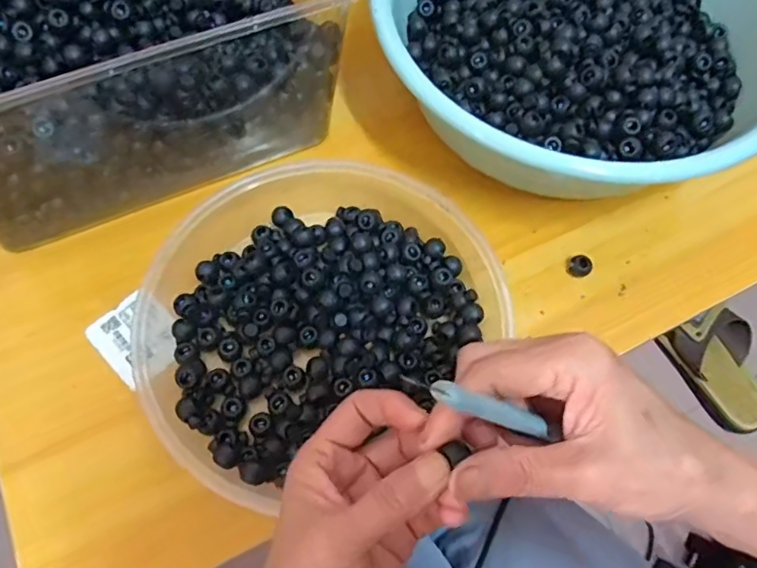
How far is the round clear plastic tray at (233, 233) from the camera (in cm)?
38.5
